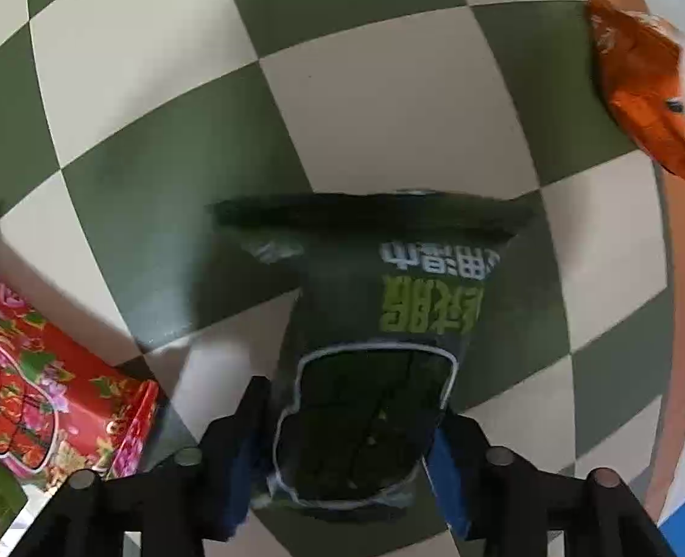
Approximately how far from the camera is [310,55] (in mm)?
84

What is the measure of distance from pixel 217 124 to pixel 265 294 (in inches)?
1.82

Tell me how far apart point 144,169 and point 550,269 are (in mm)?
122

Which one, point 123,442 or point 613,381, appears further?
point 613,381

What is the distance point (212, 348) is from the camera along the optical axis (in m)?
0.099

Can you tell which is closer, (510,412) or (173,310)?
(173,310)

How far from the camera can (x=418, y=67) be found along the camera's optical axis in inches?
3.46

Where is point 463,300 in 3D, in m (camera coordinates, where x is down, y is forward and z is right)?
(0.005, 0.077, 0.026)

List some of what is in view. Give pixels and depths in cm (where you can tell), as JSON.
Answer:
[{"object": "red floral packet", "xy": [28, 367]}, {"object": "dark green wet-wipe pack", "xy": [369, 342], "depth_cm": 7.7}, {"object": "green-and-cream checkered mat", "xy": [192, 74], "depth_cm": 8.2}]

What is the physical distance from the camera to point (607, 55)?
0.284 feet

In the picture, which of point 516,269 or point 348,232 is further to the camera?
point 516,269

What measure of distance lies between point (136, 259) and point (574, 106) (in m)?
0.140

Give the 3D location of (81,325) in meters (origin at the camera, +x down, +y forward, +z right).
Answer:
(0.014, 0.093, -0.079)

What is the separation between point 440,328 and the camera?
78 millimetres

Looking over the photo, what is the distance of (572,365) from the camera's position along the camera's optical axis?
0.116 metres

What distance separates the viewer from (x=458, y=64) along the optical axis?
0.088 metres

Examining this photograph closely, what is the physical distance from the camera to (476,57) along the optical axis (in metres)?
0.088

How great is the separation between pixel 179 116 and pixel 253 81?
0.021 m
